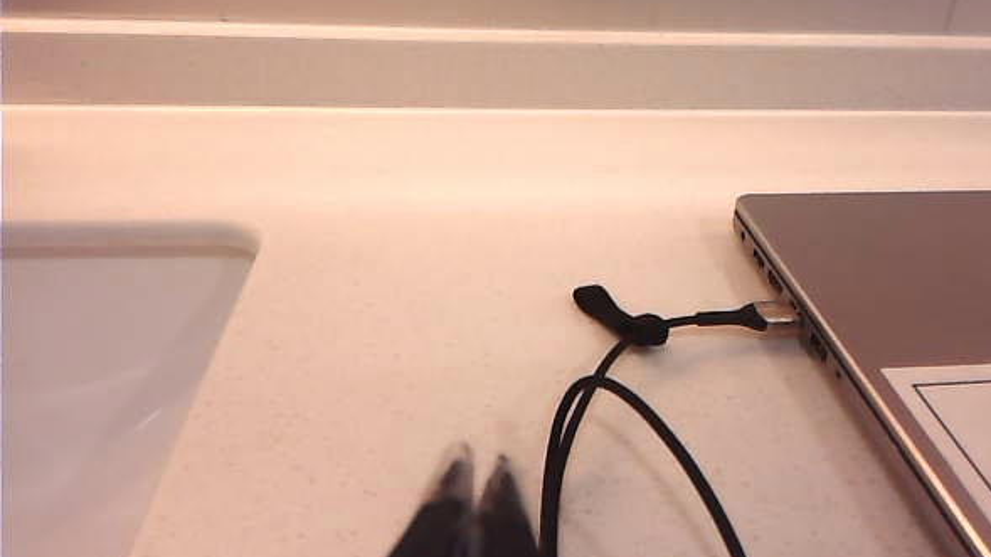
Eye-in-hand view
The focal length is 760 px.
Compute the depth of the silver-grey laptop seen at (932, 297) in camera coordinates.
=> Its depth is about 306mm.
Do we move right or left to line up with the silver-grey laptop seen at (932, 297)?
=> Easy: right.
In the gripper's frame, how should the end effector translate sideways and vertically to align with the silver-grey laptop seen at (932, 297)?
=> Move 159mm right and 110mm down.
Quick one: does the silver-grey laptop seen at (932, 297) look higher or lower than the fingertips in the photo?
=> The silver-grey laptop seen at (932, 297) is higher in the photo.
